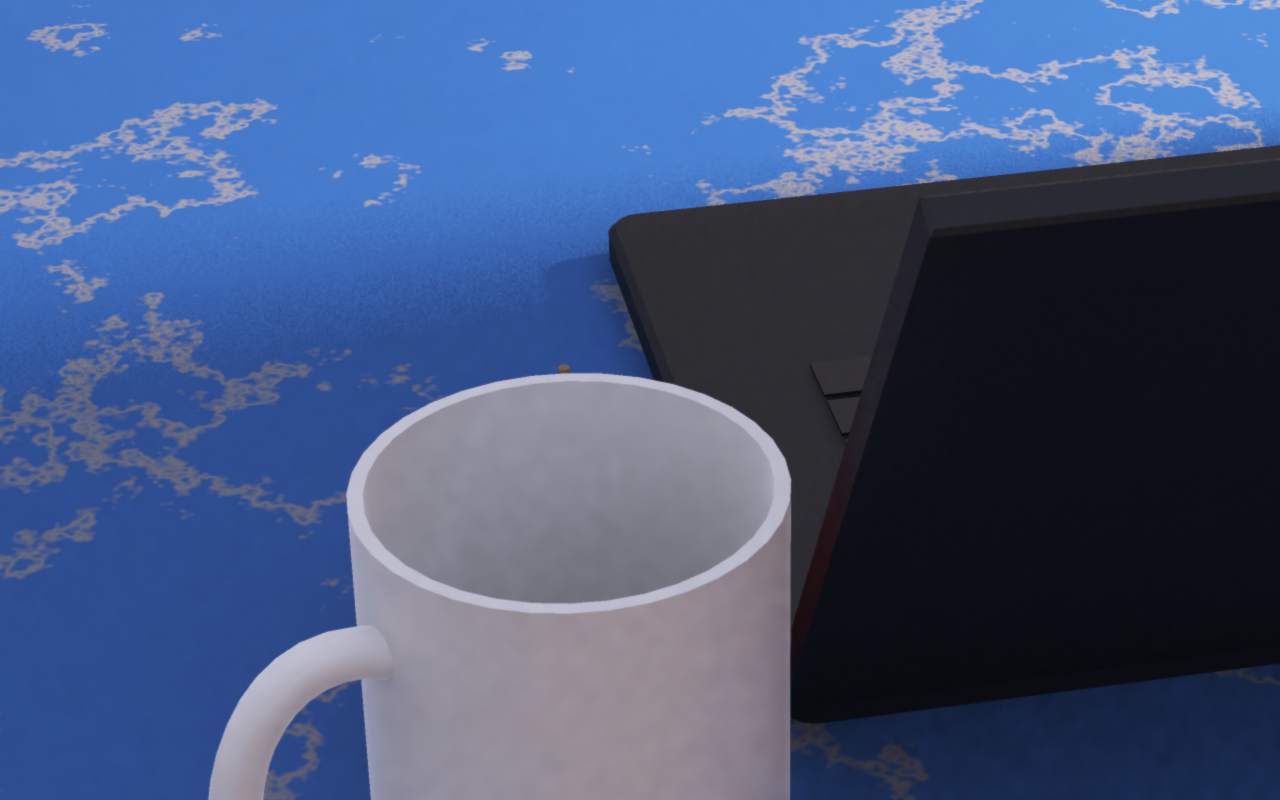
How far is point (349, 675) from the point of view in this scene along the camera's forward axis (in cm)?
59.5

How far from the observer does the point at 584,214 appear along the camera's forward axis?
94.2 centimetres

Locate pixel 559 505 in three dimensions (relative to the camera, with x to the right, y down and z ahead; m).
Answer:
(-0.016, 0.021, 0.657)

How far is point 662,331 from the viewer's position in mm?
859

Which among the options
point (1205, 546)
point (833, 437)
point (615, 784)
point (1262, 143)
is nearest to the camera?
point (615, 784)

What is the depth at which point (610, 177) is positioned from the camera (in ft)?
3.155

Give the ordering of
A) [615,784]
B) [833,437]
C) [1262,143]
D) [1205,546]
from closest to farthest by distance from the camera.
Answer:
[615,784] → [1205,546] → [833,437] → [1262,143]

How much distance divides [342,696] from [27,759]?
0.072m

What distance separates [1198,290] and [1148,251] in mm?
21

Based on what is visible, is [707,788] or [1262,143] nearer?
[707,788]

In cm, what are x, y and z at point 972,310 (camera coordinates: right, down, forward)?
(5.8, -1.5, 56.7)

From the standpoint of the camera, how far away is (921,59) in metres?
1.026

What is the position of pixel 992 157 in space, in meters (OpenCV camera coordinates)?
(0.104, -0.072, 0.967)

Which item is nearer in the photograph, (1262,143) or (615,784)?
(615,784)

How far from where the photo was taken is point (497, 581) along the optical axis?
2.171 ft

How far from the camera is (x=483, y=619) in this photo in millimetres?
578

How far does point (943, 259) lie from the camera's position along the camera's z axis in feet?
1.801

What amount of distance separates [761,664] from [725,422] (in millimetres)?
52

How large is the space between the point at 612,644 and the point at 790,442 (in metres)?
0.239

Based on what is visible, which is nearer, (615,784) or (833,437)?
(615,784)

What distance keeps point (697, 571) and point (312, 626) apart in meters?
0.145

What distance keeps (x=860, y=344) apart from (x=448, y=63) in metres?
0.233

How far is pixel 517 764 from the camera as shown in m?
0.592
